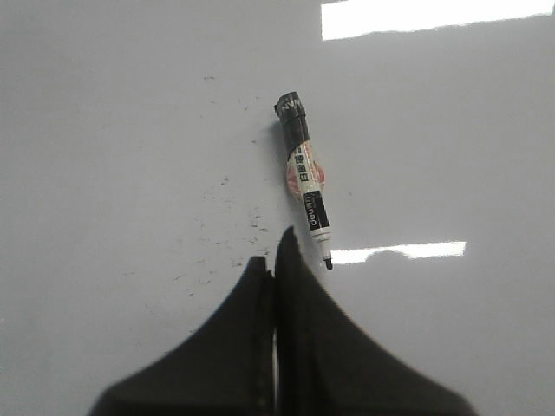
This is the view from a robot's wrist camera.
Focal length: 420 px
What's the camera's distance to the spot at pixel (x=513, y=158)? In millimeters, please. Use a full sentence.
Along the camera's viewing axis, the spot at pixel (x=513, y=158) is 342 mm out.
Need the farther of the spot at pixel (x=409, y=373) and the whiteboard seen at (x=104, y=156) from the camera. Use a full sentence.
Of the spot at pixel (x=409, y=373) and the whiteboard seen at (x=104, y=156), the one sitting further away is the whiteboard seen at (x=104, y=156).
Which is at less depth: the spot at pixel (x=508, y=352) or the spot at pixel (x=200, y=85)? Use a full sentence.
Between the spot at pixel (x=508, y=352) and the spot at pixel (x=200, y=85), the one more in the foreground is the spot at pixel (x=508, y=352).
